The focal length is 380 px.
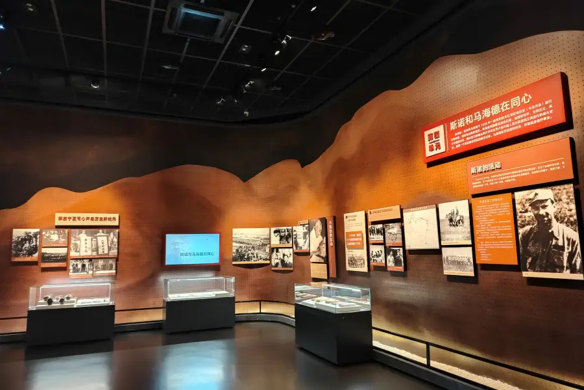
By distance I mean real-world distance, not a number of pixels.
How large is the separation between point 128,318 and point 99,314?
113 cm

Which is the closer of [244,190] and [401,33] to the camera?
[401,33]

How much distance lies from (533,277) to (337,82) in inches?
198

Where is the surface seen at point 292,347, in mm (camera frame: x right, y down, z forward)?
(5, 2406, 6051)

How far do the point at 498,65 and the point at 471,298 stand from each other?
2.70 m

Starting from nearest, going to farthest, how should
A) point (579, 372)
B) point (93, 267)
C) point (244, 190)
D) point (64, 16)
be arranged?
point (579, 372)
point (64, 16)
point (93, 267)
point (244, 190)

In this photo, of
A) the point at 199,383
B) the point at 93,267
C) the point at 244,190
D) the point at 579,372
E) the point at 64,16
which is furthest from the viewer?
the point at 244,190

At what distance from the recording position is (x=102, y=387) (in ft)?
14.6

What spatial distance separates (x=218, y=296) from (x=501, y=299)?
5.20 meters

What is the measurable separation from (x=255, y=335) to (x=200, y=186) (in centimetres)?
365

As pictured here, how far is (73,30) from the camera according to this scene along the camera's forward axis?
18.6 ft

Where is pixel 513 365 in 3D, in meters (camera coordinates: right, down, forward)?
(2.30, 1.77, 3.97)

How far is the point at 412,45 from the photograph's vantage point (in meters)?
5.70

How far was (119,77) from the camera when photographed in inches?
285

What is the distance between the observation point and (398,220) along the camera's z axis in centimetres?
578

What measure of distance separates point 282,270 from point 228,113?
12.7 ft

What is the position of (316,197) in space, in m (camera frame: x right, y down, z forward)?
(0.54, 0.06, 8.24)

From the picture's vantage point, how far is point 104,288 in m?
7.18

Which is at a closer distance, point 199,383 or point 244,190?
point 199,383

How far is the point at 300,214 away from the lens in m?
8.82

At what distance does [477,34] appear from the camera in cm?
463

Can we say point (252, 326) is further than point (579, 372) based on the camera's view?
Yes

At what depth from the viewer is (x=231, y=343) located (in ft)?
21.0
